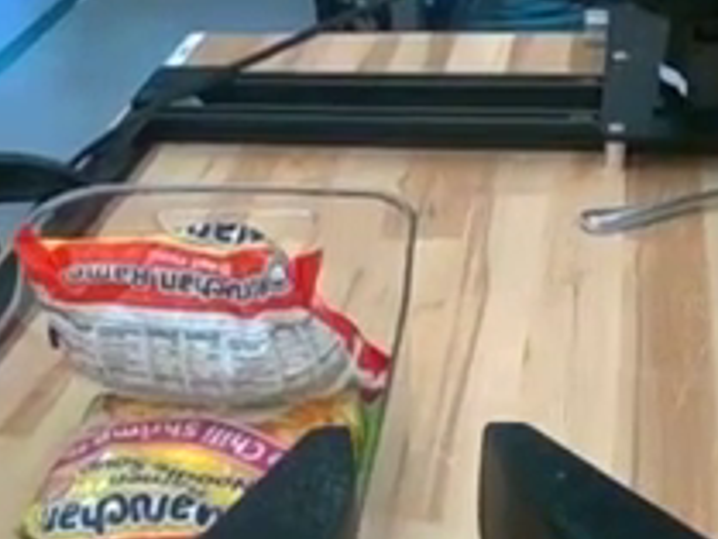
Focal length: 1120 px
the surface at (544, 101) observed depth = 73.9 centimeters
the surface at (359, 204)/the surface at (135, 516) closer to camera = The surface at (135, 516)
lens-to-surface at (170, 489) distance = 40.7 centimeters
